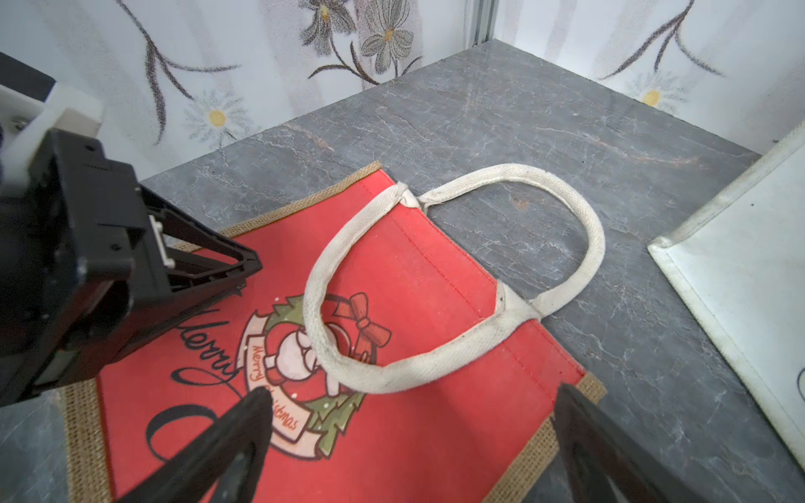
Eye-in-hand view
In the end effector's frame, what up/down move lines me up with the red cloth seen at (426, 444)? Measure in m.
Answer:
0.091 m down
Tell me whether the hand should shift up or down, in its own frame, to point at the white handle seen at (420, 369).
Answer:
down
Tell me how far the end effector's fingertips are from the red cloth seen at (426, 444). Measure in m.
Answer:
0.101 m
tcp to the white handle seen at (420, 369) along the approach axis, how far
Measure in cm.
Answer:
7.1 cm
